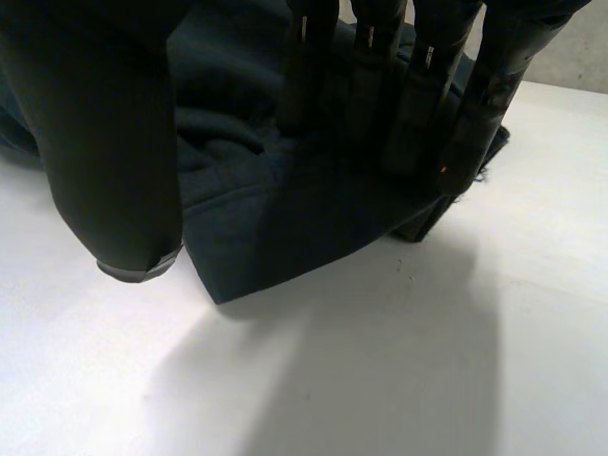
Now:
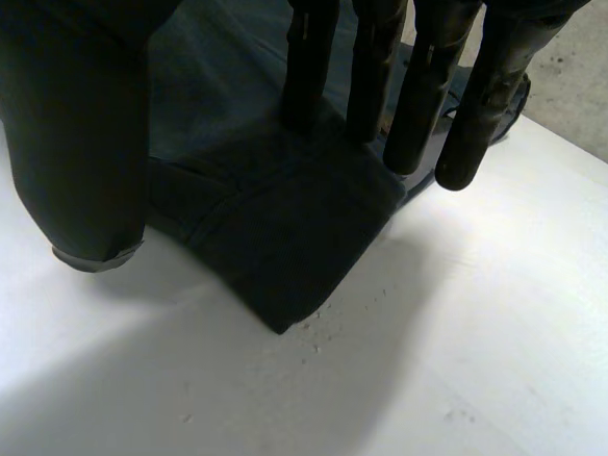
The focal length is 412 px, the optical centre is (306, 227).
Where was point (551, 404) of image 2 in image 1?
[560, 260]
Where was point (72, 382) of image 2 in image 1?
[301, 341]
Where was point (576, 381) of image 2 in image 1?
[570, 242]
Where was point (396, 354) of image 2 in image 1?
[456, 266]
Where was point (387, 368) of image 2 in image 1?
[456, 275]
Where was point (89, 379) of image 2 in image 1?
[307, 337]
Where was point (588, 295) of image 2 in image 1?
[557, 187]
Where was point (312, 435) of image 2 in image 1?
[438, 321]
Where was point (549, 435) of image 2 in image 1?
[566, 276]
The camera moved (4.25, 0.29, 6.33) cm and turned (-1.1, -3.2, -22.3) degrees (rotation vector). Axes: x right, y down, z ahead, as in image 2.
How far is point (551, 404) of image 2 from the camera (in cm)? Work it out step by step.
Match in image 1: (560, 260)
Lens distortion: small
Without the rotation = (560, 260) rotated by (1.1, 3.2, 22.3) degrees = (560, 355)
Parallax in y = 355 − 404 = -49 px
Pixels from centre = 355 − 227 = 128 px
Depth = (focal length × move down − pixels from centre × move ahead) / parallax = (412 × 0.29 − 128 × 6.33) / (-49) = (119.48 − 810.24) / (-49) = -690.76 / (-49) = 14.1 cm
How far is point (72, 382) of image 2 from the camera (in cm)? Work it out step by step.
Match in image 1: (301, 341)
Lens distortion: small
Without the rotation = (301, 341) rotated by (1.1, 3.2, 22.3) degrees = (282, 327)
Parallax in x = 282 − 72 = 210 px
Pixels from centre = 282 − 306 = -24 px
Depth = (focal length × move right − pixels from centre × move ahead) / parallax = (412 × 4.25 − (-24) × 6.33) / 210 = (1751 − (-151.92)) / 210 = 1902.92 / 210 = 9.1 cm
